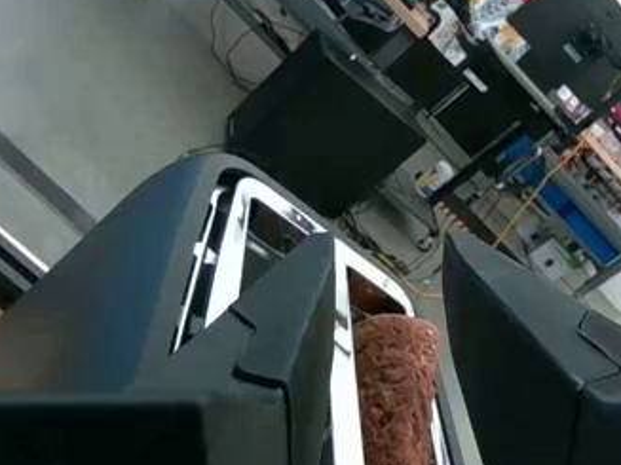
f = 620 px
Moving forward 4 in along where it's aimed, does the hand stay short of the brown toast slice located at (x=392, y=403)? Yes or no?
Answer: no
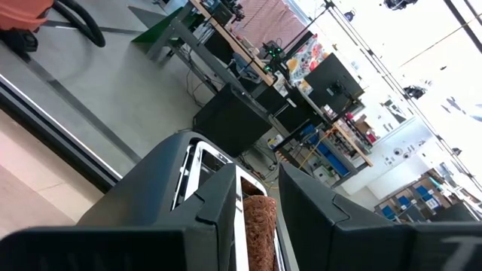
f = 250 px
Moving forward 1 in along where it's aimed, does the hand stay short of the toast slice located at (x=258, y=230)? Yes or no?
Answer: yes
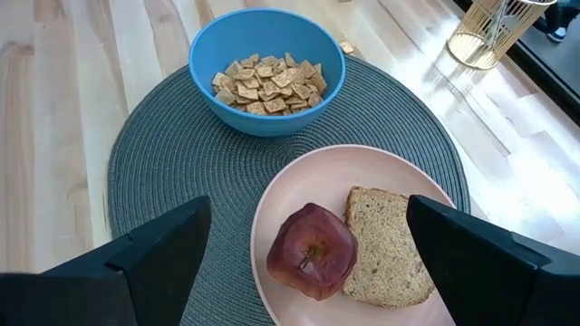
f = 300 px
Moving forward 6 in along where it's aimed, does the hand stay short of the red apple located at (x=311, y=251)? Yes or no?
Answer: no
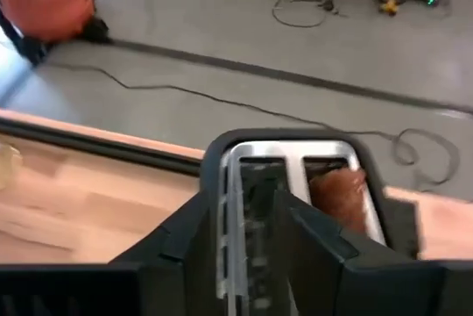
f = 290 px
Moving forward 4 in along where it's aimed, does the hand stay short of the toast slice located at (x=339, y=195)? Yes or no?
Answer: no
